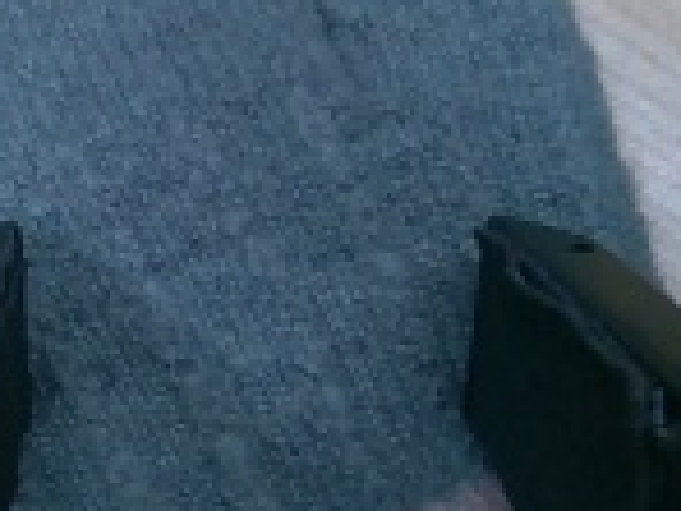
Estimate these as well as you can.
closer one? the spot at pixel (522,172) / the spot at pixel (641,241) the spot at pixel (522,172)
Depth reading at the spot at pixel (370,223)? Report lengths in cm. 10.2 cm
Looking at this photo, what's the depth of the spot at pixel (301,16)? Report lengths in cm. 10.3 cm
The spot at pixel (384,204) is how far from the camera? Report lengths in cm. 10.2 cm
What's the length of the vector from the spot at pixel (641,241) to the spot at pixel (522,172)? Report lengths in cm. 2.7 cm
